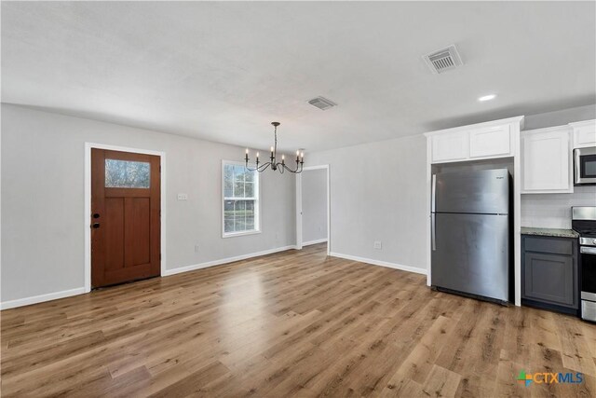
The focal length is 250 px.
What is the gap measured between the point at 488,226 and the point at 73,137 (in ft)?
19.2

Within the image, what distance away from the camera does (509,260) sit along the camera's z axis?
10.7 ft

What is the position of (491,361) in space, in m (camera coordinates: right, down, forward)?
(1.59, 1.33, 2.06)

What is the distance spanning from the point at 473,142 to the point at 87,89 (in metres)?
4.82

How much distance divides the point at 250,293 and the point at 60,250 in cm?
269

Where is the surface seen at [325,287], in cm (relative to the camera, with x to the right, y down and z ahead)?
(42, 135, 383)

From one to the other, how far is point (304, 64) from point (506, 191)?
9.63ft

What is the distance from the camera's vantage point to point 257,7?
1.58 m

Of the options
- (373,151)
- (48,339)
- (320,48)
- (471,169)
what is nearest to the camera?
(320,48)

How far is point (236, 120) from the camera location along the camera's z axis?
150 inches

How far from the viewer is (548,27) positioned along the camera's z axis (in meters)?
1.76

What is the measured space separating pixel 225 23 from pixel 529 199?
14.2 feet

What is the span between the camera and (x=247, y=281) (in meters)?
4.11

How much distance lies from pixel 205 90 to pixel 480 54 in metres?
2.62

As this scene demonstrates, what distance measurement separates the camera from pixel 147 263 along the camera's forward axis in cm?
432

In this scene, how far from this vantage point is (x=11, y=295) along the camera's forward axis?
3166 millimetres

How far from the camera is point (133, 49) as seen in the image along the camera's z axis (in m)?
2.01

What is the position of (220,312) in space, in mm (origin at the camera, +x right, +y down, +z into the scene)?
(-927, 1354, 2996)

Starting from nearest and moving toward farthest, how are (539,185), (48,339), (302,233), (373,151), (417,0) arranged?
(417,0) → (48,339) → (539,185) → (373,151) → (302,233)

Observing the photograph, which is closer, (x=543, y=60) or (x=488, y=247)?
(x=543, y=60)

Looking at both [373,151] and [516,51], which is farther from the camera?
[373,151]

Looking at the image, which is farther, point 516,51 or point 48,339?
point 48,339

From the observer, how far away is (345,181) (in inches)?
224
